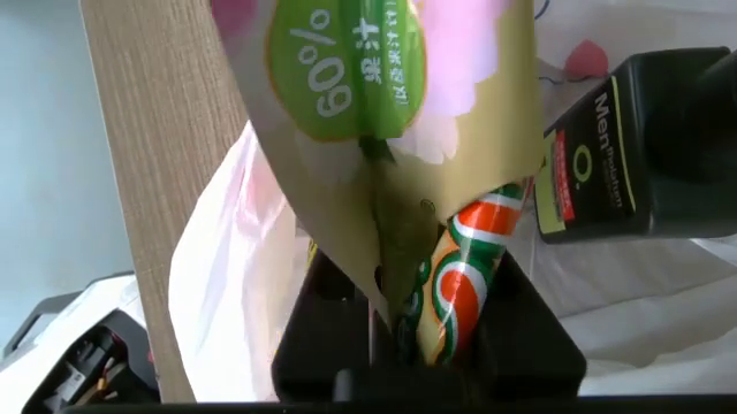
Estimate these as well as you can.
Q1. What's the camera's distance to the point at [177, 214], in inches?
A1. 9.9in.

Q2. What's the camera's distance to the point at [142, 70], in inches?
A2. 10.6in.

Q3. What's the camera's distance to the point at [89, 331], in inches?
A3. 32.2in.

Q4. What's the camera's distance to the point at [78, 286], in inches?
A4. 39.9in.

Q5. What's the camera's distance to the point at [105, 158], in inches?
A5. 41.3in.

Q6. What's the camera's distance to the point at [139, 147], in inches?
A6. 10.3in.

